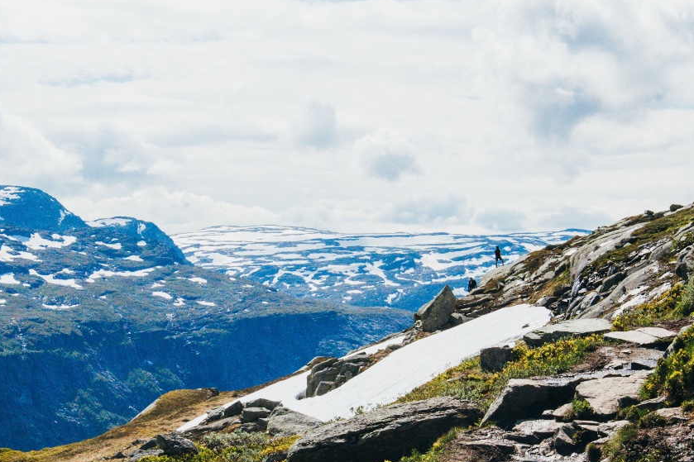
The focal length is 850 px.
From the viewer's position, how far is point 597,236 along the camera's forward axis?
7504cm

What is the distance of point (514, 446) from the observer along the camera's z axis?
23166 millimetres

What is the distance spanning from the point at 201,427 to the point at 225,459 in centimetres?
2275

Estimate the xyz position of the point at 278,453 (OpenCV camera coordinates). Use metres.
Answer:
(-2.72, 8.79, 32.52)

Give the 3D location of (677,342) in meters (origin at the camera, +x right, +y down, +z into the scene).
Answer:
(9.23, 3.24, 24.43)

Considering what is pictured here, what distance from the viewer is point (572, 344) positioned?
98.9ft

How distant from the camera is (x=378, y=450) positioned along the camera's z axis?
26.1 m

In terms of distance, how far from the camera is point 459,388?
31.1 m

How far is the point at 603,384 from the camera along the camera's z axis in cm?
2520

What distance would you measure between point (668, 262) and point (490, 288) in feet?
92.2

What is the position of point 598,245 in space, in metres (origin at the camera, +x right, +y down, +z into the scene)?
(18.62, 1.42, 65.47)

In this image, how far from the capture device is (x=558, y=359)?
28.8 m

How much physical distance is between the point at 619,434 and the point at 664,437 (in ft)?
3.36

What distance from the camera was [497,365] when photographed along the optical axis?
1318 inches

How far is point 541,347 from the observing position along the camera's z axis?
31724 millimetres
